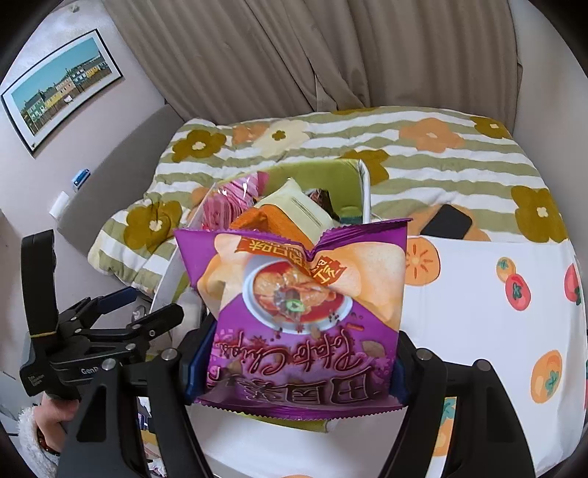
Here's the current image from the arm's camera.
Say whether the point at 379,146 is located less than 0.3 m from the camera that shot this.
=> No.
Tell me: the point at 146,96 or the point at 378,203, which is nearer the camera?
=> The point at 378,203.
What's the depth of the point at 340,60 in this frame in m? A rough figure will do.
=> 0.83 m.
